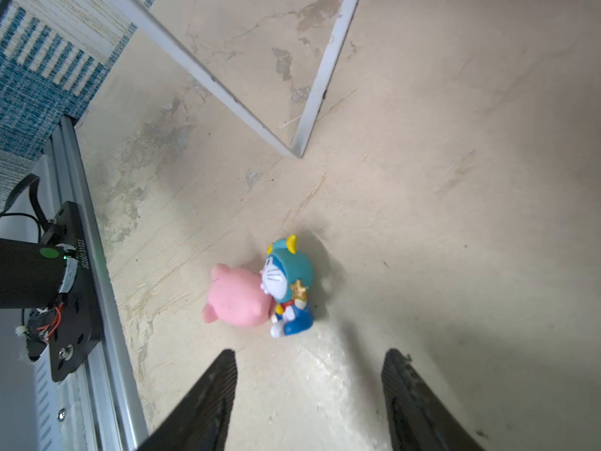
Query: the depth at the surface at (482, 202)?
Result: approx. 11.6 cm
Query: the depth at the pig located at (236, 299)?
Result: approx. 14.5 cm
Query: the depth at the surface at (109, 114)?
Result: approx. 36.3 cm
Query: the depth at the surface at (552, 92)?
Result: approx. 11.2 cm
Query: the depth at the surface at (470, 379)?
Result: approx. 10.5 cm
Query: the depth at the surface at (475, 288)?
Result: approx. 11.1 cm
